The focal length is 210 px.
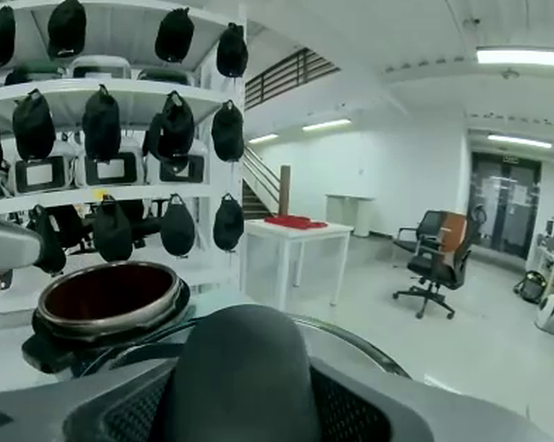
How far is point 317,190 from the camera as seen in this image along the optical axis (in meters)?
5.056

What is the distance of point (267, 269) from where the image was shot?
2.740m

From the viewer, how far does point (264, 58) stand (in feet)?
13.637

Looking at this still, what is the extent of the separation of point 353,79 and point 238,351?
13.987ft

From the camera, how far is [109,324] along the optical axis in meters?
0.172

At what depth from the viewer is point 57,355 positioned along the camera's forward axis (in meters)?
0.123

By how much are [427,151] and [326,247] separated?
254.8 cm

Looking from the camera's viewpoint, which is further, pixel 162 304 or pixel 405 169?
pixel 405 169

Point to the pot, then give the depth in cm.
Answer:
(106,296), 31.0 cm

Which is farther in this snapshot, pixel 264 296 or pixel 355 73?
pixel 355 73

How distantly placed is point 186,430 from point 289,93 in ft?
16.421

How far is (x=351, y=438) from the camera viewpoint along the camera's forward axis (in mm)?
55

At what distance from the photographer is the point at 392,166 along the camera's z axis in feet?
12.908

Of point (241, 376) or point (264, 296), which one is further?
point (264, 296)

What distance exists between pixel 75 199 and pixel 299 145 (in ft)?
17.517

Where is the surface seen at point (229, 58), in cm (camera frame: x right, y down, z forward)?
(-18.5, -73.7, 84.1)

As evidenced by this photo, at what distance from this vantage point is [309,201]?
5202 millimetres

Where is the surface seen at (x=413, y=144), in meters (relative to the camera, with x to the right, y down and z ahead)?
(2.511, -1.448, 3.650)
